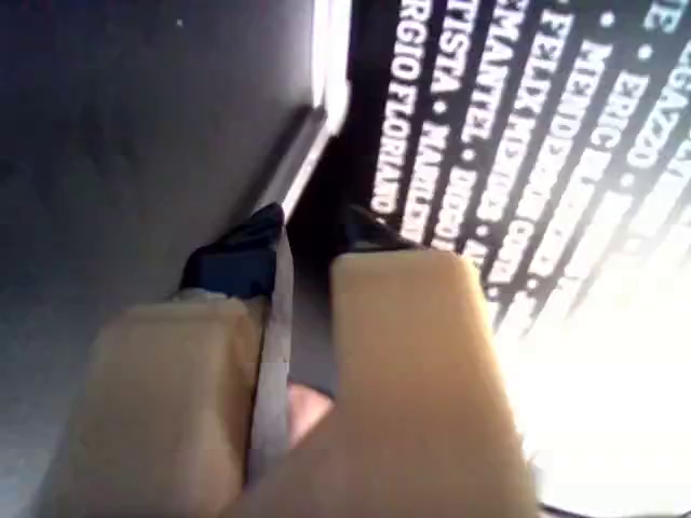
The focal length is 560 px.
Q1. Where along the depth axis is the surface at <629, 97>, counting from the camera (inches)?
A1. Roughly 21.0 inches from the viewpoint.

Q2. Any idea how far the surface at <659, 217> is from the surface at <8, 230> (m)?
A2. Estimated: 0.626 meters.

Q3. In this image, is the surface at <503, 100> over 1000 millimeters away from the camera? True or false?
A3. false

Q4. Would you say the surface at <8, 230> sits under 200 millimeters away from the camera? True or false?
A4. false

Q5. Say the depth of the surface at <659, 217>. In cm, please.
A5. 61.8 centimeters, roughly.

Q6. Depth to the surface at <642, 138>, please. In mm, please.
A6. Maybe 558 millimeters.

